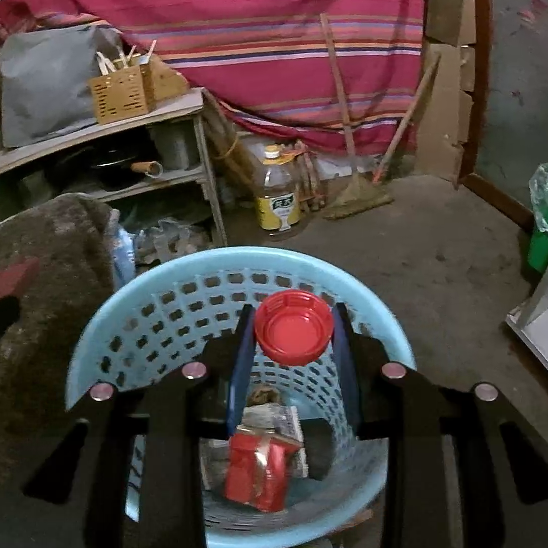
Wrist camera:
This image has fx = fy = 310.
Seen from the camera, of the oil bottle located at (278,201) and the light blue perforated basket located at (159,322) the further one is the oil bottle.
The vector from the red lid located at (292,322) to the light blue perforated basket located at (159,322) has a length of 0.219 m.
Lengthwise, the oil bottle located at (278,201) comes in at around 0.343 m.
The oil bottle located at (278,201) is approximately 0.138 m in width.
